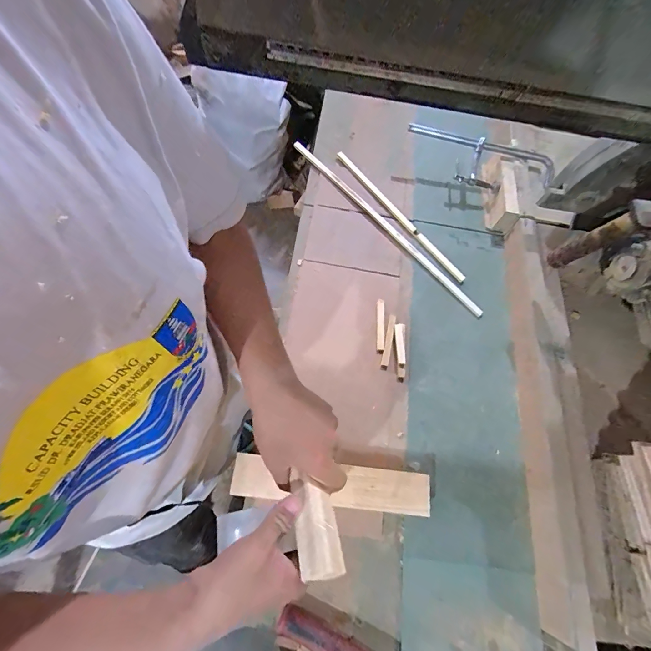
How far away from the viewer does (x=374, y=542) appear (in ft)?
1.778

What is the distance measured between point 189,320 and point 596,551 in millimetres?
611

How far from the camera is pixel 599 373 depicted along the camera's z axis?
68.2cm

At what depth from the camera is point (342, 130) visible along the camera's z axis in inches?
34.64

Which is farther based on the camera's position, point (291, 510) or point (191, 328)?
point (291, 510)

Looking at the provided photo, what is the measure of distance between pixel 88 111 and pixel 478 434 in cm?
64.3

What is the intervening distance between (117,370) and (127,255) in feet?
0.257

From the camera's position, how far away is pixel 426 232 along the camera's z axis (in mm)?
778

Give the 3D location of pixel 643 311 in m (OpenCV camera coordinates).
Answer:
(0.551, -0.025, 0.591)

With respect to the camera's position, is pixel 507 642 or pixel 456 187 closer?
pixel 507 642

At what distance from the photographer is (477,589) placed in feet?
1.700

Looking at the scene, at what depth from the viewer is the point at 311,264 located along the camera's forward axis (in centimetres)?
72.1

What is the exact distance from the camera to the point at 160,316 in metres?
0.239

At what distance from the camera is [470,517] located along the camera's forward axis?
0.546 metres

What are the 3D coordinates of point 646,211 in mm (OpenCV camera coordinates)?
(451, -161, 480)

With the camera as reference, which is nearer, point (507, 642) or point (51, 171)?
point (51, 171)

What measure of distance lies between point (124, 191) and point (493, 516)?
638 millimetres

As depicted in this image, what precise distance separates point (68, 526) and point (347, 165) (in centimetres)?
83.9

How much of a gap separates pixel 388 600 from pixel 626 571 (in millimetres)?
392

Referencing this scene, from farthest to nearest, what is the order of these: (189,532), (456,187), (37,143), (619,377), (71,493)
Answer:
(456,187) → (619,377) → (189,532) → (71,493) → (37,143)

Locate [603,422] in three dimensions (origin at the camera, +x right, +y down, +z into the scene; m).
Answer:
(0.561, 0.196, 0.691)

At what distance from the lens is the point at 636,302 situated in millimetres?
597

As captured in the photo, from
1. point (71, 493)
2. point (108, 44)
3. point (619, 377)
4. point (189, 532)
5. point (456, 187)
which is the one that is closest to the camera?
point (108, 44)
